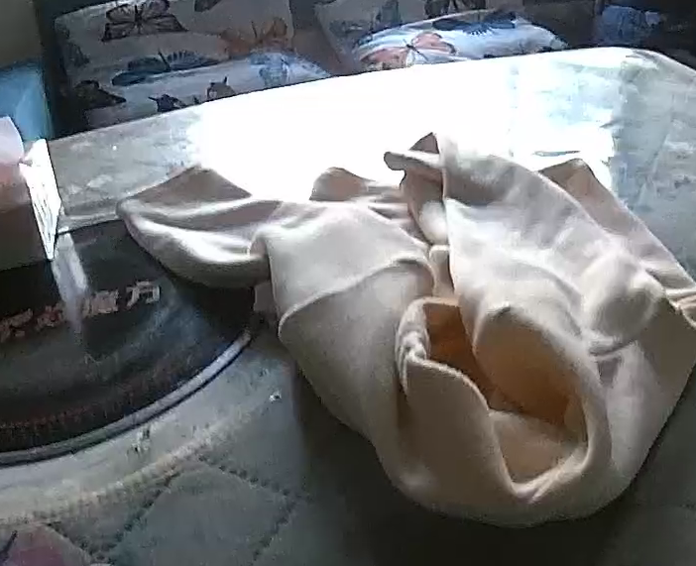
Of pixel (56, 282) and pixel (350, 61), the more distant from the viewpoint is pixel (350, 61).
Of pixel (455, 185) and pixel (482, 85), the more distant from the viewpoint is pixel (482, 85).
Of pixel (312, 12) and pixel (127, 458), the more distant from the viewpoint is pixel (312, 12).
